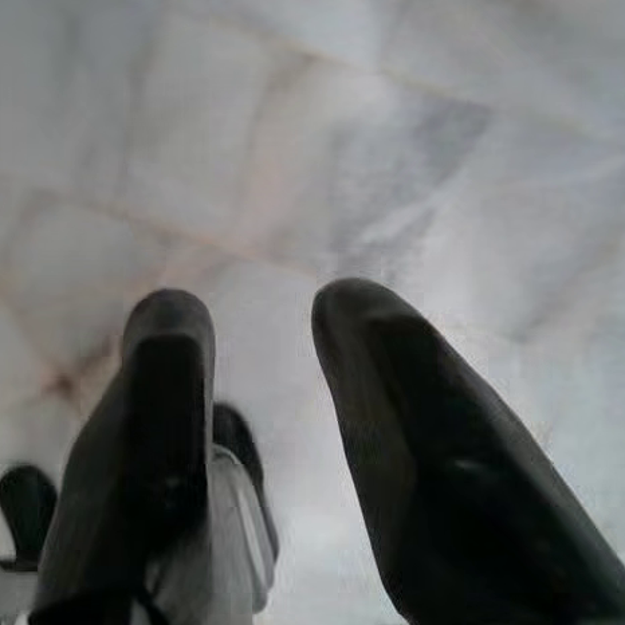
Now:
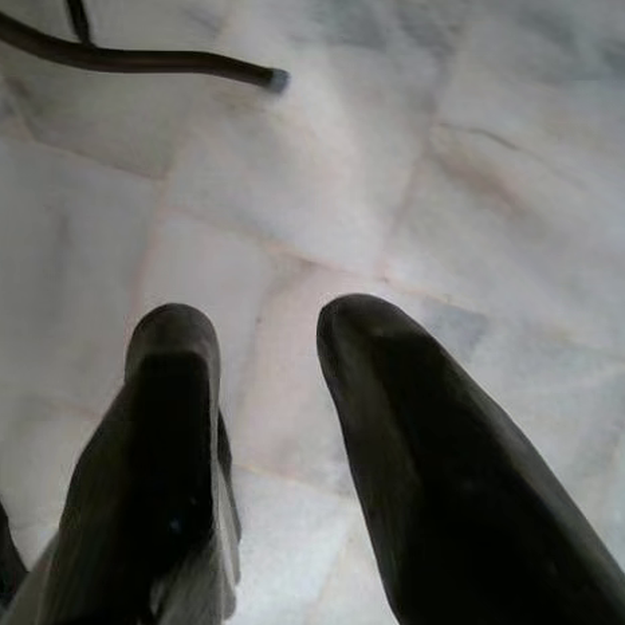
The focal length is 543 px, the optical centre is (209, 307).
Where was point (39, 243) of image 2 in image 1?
[48, 45]
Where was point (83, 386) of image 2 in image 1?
[87, 179]
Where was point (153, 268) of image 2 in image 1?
[156, 66]
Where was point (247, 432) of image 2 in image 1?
[244, 222]
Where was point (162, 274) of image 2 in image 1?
[165, 71]
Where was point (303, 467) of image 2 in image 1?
[300, 256]
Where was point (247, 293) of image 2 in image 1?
[247, 88]
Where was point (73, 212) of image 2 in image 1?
[81, 15]
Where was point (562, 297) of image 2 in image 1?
[570, 87]
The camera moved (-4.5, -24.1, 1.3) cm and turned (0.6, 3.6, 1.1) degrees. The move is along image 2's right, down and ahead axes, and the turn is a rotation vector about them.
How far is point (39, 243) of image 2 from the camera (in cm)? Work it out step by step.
Match in image 1: (48, 45)
Lens distortion: small
Corrected for the turn = (48, 45) rotated by (-0.6, -3.6, -1.1) degrees = (6, 50)
Parallax in y = 50 - 243 = -193 px
Pixels from centre = 50 - 307 = -257 px
Depth = (focal length * move down - pixels from centre * move ahead) / parallax = (543 * (-24.1) - (-257) * 1.3) / (-193) = (-13086.3 - (-334.1)) / (-193) = -12752.2 / (-193) = 66.1 cm
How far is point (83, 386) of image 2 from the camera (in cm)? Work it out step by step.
Match in image 1: (87, 179)
Lens distortion: small
Corrected for the turn = (87, 179) rotated by (-0.6, -3.6, -1.1) degrees = (49, 186)
Parallax in y = 186 - 386 = -200 px
Pixels from centre = 186 - 307 = -121 px
Depth = (focal length * move down - pixels from centre * move ahead) / parallax = (543 * (-24.1) - (-121) * 1.3) / (-200) = (-13086.3 - (-157.3)) / (-200) = -12929 / (-200) = 64.6 cm
